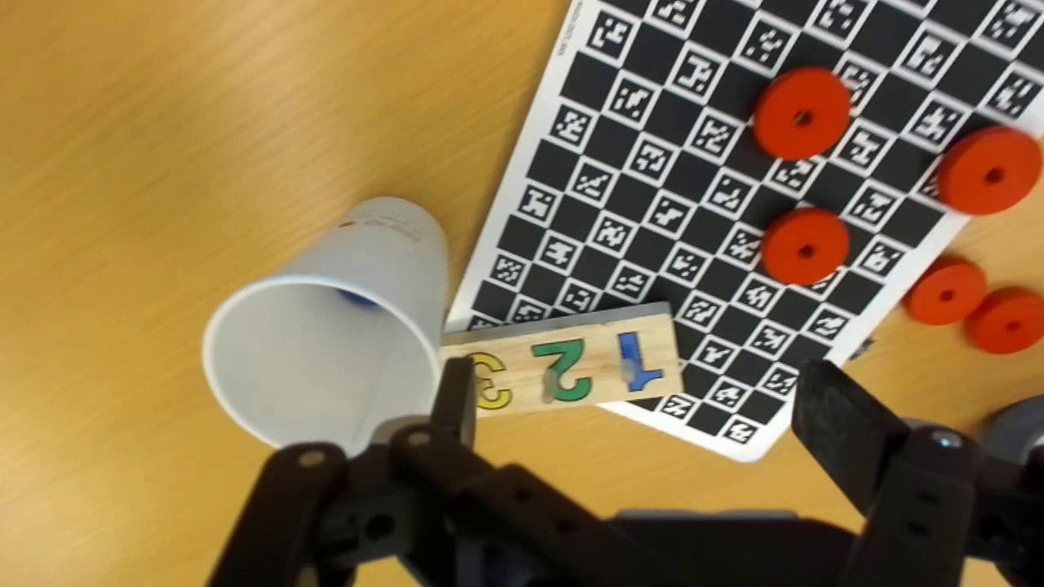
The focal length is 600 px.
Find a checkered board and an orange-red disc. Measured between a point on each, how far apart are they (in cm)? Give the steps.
Checkered board: pixel (643, 194), depth ≈ 28.0 cm
Orange-red disc: pixel (802, 107), depth ≈ 24.3 cm
Difference across the image ≈ 6.4 cm
Depth difference = 28.0 − 24.3 = 3.7 cm
Total distance = √(difference across the image² + depth difference²) = √(6.4² + 3.7²) = 7.4 cm
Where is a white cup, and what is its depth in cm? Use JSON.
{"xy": [320, 357], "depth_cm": 27.9}
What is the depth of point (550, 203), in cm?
28.7
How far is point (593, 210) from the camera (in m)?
0.29
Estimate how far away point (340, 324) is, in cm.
30.1
